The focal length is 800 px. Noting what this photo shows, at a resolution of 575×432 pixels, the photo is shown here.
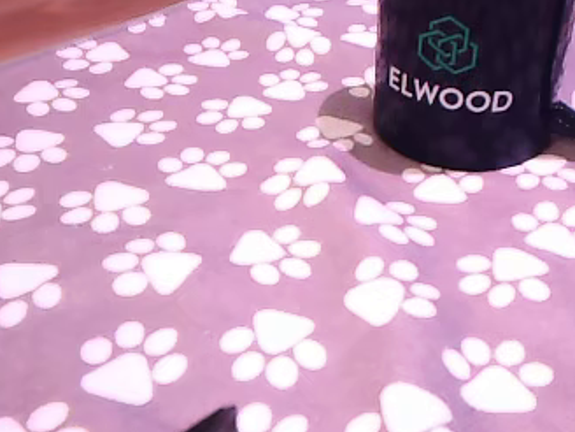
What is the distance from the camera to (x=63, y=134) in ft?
1.129

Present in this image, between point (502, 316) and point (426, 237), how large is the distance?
46 millimetres

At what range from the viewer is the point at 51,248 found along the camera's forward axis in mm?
284

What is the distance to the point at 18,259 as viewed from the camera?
0.280 meters

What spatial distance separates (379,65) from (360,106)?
0.113 ft

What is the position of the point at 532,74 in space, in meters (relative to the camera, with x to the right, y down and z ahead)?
(0.094, -0.055, 0.302)

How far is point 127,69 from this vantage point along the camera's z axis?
389 millimetres

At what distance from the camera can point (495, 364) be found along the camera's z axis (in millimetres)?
236

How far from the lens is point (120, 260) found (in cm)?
27.9

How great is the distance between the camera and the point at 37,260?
0.279m

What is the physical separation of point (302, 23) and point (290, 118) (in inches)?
3.84

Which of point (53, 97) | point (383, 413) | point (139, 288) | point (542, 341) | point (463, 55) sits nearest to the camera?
point (383, 413)

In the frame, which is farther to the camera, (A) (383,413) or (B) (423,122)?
(B) (423,122)

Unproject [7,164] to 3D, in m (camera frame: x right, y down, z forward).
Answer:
(-0.108, -0.020, 0.326)

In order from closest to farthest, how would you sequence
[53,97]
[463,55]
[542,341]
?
[542,341]
[463,55]
[53,97]

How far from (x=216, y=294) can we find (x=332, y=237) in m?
0.048

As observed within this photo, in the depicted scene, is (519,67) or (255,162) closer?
(519,67)

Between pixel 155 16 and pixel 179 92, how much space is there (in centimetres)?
7.9

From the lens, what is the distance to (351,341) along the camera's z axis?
0.245 metres

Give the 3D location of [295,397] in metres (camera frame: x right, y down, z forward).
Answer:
(0.002, 0.052, 0.228)

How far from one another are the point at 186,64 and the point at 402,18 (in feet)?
0.427

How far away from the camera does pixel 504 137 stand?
1.032 feet

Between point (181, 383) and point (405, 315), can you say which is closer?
point (181, 383)
